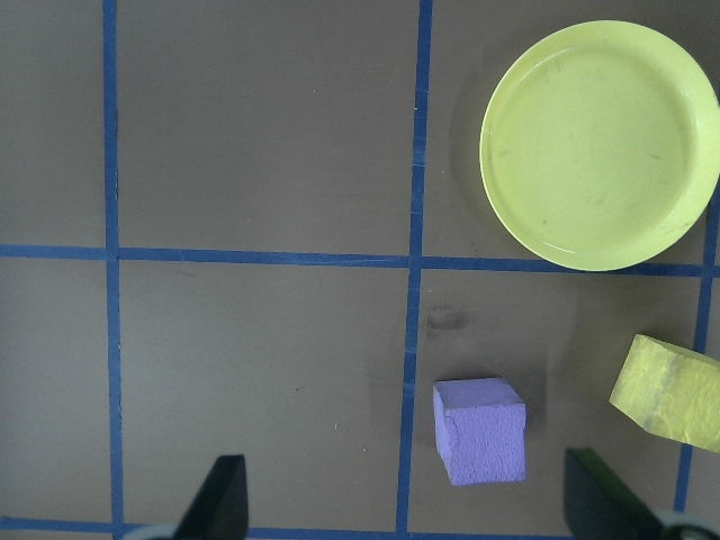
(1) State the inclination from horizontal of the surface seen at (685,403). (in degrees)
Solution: ~1°
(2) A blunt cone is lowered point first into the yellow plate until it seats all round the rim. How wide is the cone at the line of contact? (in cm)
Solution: ~18 cm
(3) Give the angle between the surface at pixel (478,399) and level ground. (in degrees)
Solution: ~90°
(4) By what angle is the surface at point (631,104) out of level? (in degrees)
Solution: ~1°
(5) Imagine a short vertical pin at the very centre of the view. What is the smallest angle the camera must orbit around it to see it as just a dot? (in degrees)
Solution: ~7°
